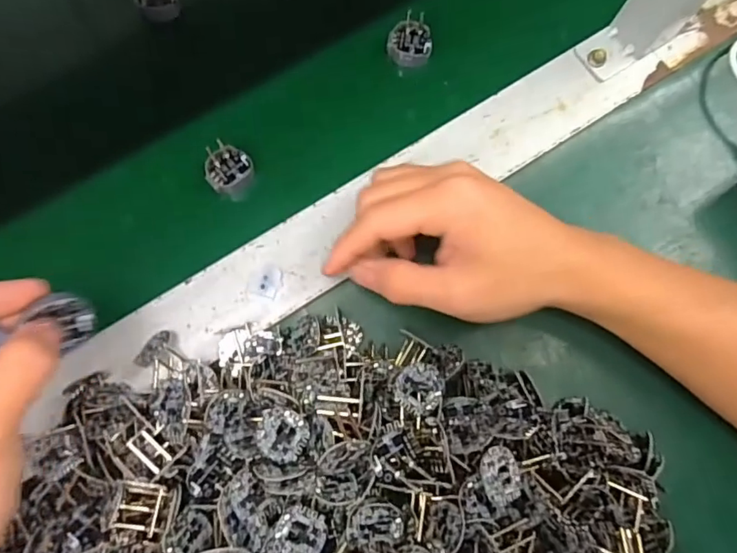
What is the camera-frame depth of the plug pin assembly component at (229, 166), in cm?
34.5
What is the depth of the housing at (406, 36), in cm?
36.0
